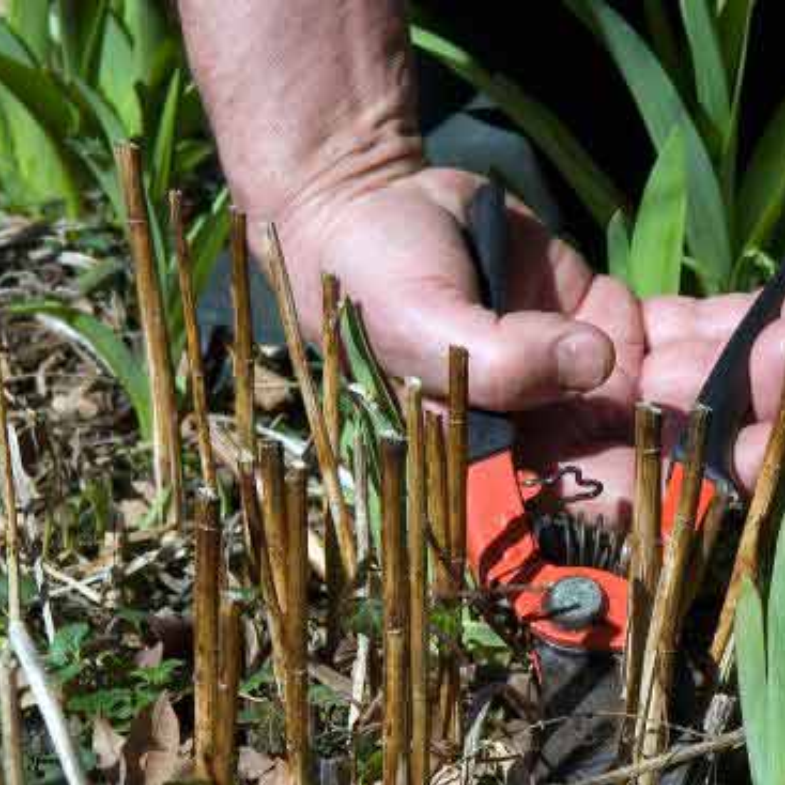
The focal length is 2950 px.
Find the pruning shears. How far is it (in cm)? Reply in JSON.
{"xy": [587, 591], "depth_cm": 95.1}
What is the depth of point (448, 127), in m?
1.24
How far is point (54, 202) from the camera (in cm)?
131.0
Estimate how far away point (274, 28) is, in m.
1.05
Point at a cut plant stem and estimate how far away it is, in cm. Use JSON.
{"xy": [418, 632], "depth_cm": 83.7}
